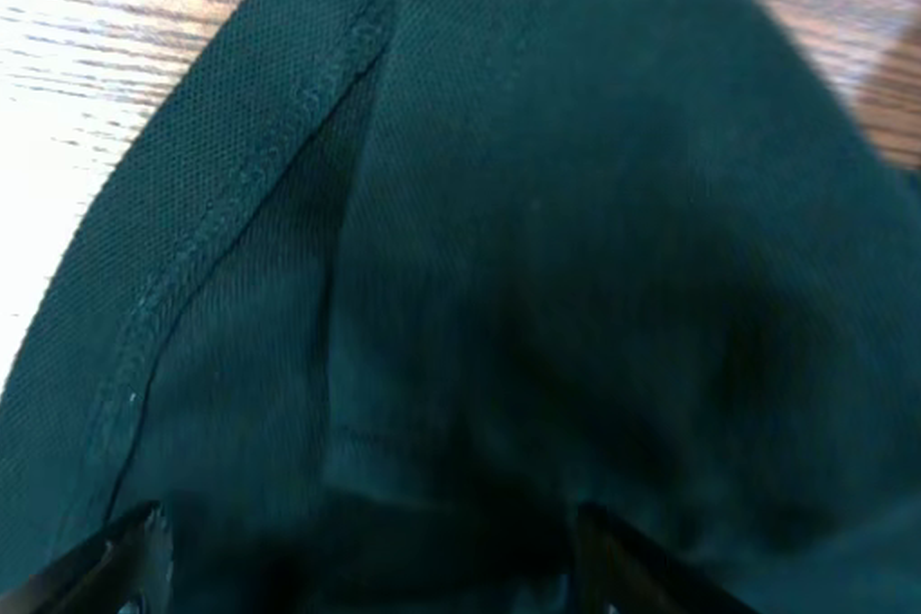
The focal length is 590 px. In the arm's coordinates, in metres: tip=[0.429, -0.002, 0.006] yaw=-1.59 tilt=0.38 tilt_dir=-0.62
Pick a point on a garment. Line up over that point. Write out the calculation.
Garment: pixel (506, 266)
Spot straight below the gripper: (355, 496)
Gap right in the picture ≈ 0.026 m
Gap up in the picture ≈ 0.043 m
Picture right, in the arm's axes = (cos(yaw), sin(yaw)) = (cos(-1.59), sin(-1.59)) = (-0.019, -1.000)
Picture up, in the arm's axes = (-sin(yaw), cos(yaw)) = (1.000, -0.019)
Move = gap right × picture right + gap up × picture up = 0.026 × (-0.019, -1.000) + 0.043 × (1.000, -0.019) = (0.043, -0.027) m
Target = tip + move = (0.429, -0.002) + (0.043, -0.027) = (0.472, -0.029) m
Length of the move = √(0.043² + (-0.027)²) = 0.051 m
Lined up already (within 0.02 m)? 0.051 ≥ 0.02, so no
